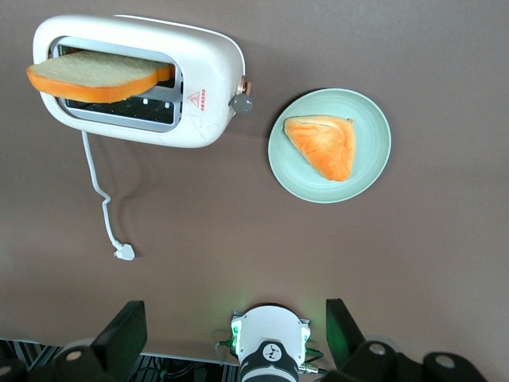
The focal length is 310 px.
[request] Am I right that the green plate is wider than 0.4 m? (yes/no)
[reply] No.
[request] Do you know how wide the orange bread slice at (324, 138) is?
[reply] Around 0.095 m across.
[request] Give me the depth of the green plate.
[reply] Looks like 0.543 m.
